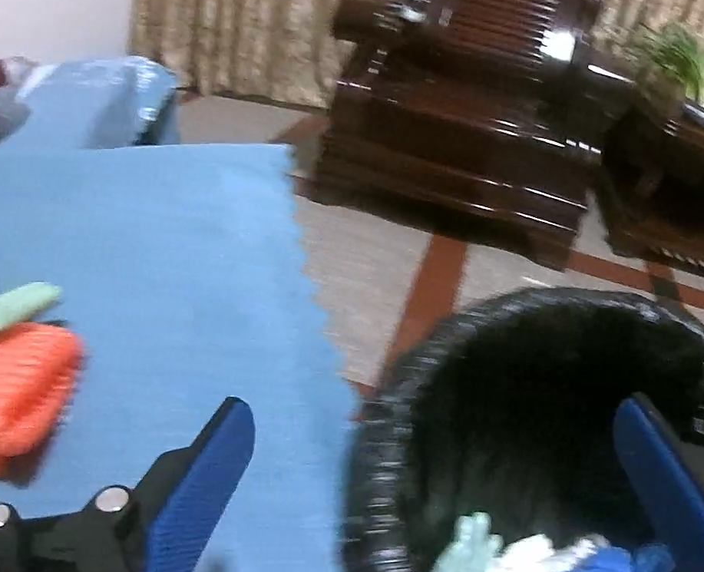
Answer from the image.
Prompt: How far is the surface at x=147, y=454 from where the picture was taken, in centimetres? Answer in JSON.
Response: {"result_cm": 24.4}

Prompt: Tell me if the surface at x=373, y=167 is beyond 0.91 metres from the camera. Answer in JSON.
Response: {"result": true}

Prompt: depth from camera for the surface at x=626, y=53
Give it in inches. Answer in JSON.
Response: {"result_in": 55.4}

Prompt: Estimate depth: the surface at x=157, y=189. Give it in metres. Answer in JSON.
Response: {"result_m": 0.448}

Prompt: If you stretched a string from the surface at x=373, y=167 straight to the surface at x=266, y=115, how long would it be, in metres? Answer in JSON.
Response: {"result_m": 0.922}

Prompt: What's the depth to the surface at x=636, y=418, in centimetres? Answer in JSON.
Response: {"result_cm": 9.2}

